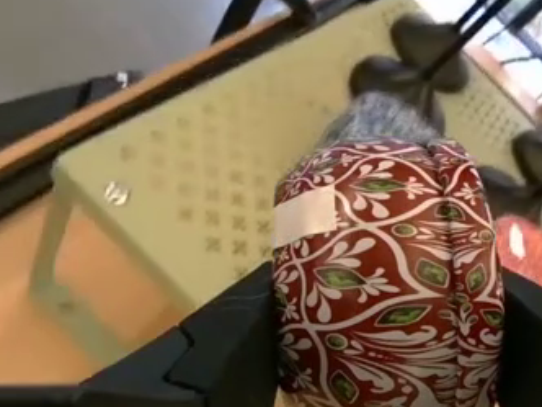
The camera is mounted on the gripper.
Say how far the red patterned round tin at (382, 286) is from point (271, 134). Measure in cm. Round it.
Around 18 cm.
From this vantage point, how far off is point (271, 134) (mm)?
Roughly 255 mm.
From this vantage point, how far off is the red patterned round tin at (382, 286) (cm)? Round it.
8 cm or so.
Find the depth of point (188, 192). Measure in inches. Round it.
That's 9 in.
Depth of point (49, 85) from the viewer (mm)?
Estimated at 1412 mm.
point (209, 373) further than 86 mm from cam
No.
